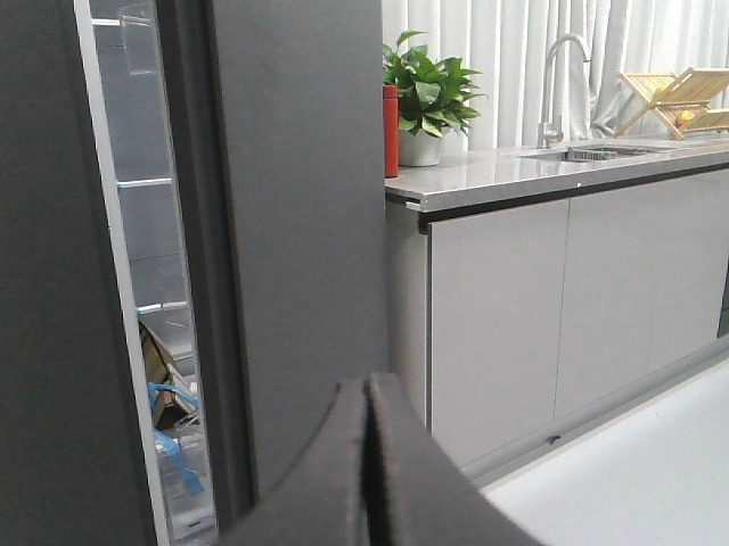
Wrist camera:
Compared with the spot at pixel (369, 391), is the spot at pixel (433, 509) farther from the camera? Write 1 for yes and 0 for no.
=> 0
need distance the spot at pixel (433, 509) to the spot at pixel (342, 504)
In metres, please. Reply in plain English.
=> ~0.011 m
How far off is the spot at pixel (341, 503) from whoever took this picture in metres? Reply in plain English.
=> It's about 0.069 m away.
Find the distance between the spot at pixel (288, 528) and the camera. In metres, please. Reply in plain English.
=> Estimated at 0.064 m.
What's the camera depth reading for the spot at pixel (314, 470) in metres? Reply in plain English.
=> Around 0.077 m.
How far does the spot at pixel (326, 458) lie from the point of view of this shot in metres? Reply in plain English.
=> About 0.080 m from the camera.
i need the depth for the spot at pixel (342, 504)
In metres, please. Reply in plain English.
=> Looks like 0.069 m.
